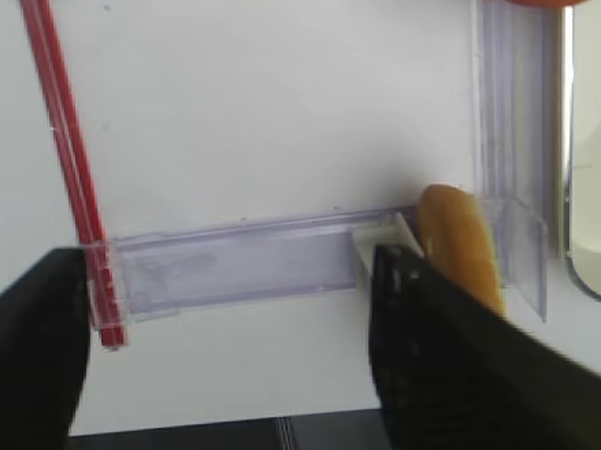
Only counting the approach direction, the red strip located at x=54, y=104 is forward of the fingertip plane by 146 mm.
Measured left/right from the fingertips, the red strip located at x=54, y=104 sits 67 mm left.
